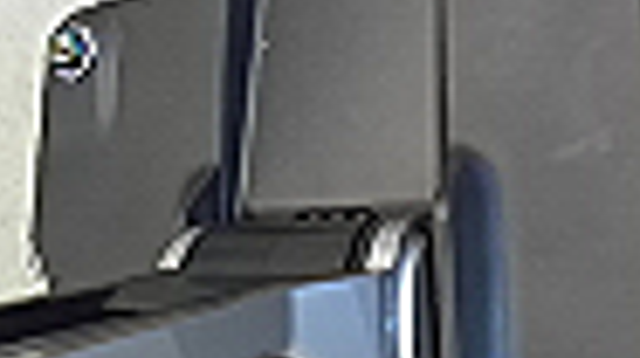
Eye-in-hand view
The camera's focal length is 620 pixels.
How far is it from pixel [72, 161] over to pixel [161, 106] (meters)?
Approximately 0.117 m

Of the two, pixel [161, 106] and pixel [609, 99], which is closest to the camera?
Pixel [609, 99]

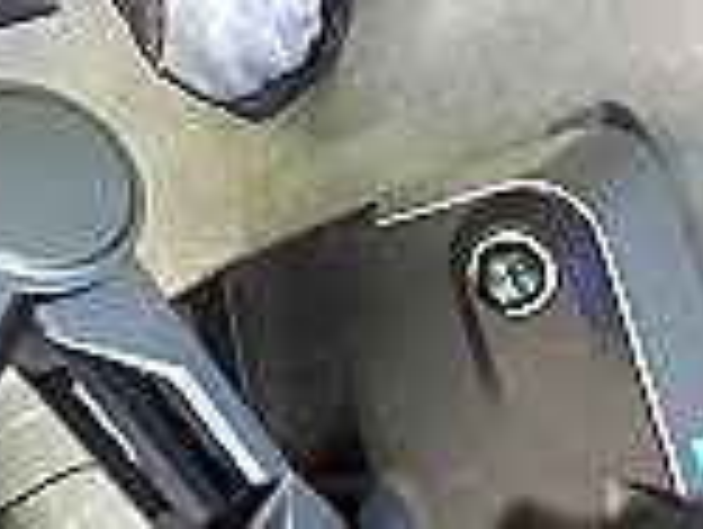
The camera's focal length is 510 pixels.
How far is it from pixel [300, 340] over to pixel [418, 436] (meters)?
Approximately 0.171 m

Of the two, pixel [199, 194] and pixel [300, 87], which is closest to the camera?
Pixel [300, 87]

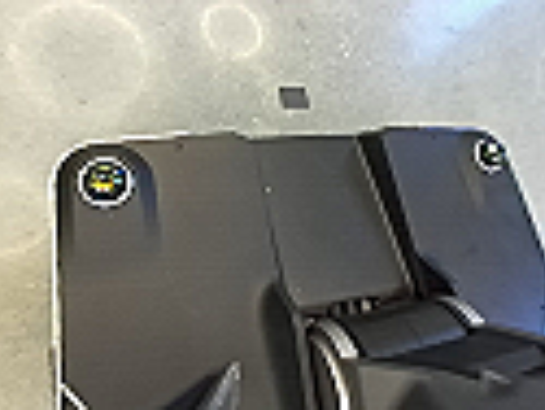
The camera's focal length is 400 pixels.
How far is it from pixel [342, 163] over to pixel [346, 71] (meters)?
Approximately 0.433 m

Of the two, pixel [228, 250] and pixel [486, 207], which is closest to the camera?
Pixel [228, 250]

